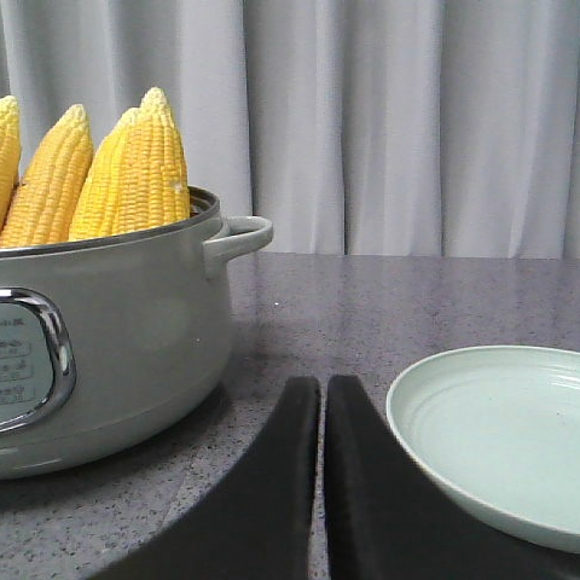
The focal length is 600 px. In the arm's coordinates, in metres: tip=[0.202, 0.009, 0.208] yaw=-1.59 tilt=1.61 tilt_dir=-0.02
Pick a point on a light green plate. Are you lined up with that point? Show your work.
Light green plate: pixel (575, 452)
Going straight down, the gripper lands: below the image
Error right in the image ≈ 0.147 m
Error up in the image ≈ 0.192 m
Image right, in the arm's axes = (cos(yaw), sin(yaw)) = (cos(-1.59), sin(-1.59)) = (-0.019, -1.000)
Image up, in the arm's axes = (-sin(yaw), cos(yaw)) = (1.000, -0.019)
Move = error right · image right + error up · image up = 0.147 · (-0.019, -1.000) + 0.192 · (1.000, -0.019) = (0.189, -0.151) m
Target = tip + move = (0.202, 0.009) + (0.189, -0.151) = (0.391, -0.142) m
Distance to move = √(0.189² + (-0.151)²) = 0.242 m
Lined up (within 0.02 m)? 0.242 ≥ 0.02, so no
